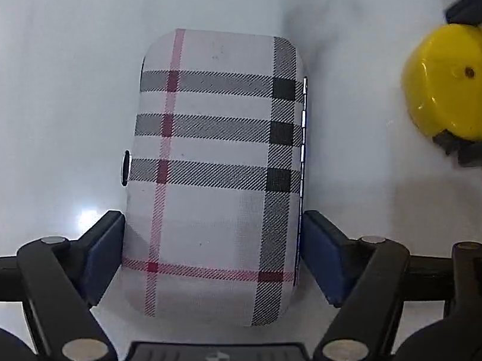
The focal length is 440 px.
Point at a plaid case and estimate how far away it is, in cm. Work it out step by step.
Position in the image: (213, 201)
Endpoints: (204, 320), (229, 33)
Size in the image = √((229 - 204)² + (320 - 33)²) = 288 px
True size ≈ 9.1 cm
Depth = focal length · true size / size in the image = 440 · 9.1 / 288 = 13.9 cm
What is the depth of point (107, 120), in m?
0.175
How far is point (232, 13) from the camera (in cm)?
18.6
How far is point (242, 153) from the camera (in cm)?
13.4
